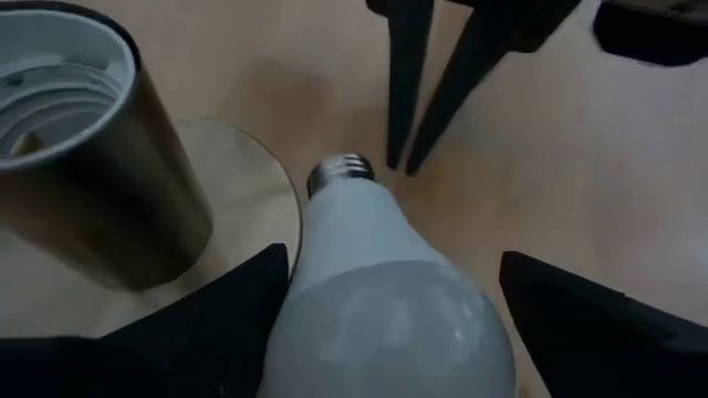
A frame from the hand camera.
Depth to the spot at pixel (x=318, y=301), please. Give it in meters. 0.078
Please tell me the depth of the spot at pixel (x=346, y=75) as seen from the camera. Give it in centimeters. 18.0
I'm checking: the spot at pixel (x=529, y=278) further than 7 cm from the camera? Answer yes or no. yes
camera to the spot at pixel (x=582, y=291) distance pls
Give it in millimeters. 75
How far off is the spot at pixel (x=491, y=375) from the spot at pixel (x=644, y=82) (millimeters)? 232
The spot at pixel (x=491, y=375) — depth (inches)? 2.9
